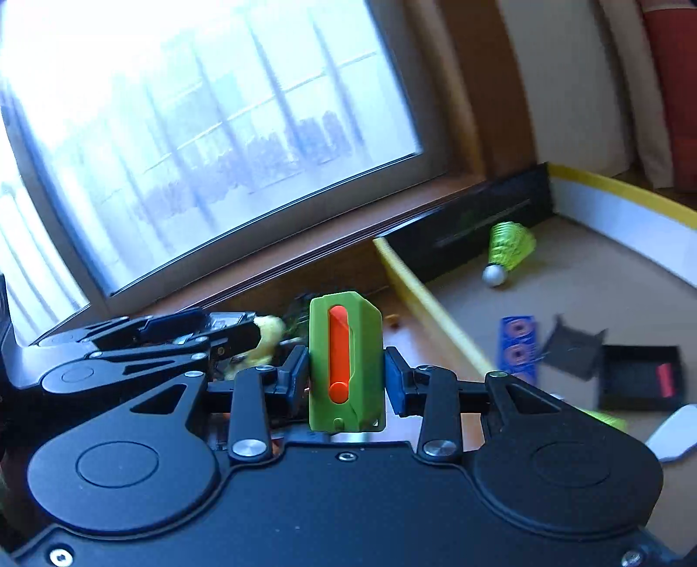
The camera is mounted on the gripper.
- Checking: how far is the point at (411,299) from my camera right now?
- 0.361 metres
- Work out how far the point at (298,254) is from the camera's viewpoint.
- 0.453 metres
- Give the depth of the point at (462,151) relative to the camera.
- 0.470 metres
- Is the point at (303,23) less than 0.2 metres away from where the picture was taken? (Y/N)
- N
- Using depth, how far is the point at (303,23) from the point at (288,157)?
- 0.232 metres
- How far would I have to move to get from the point at (91,217) to the point at (462,151) in a straight line?
- 0.666 metres
- Give me the range from the camera to the point at (288,157).
- 0.496 metres
- how far between the point at (105,157) and the point at (298,254)
- 0.397 metres
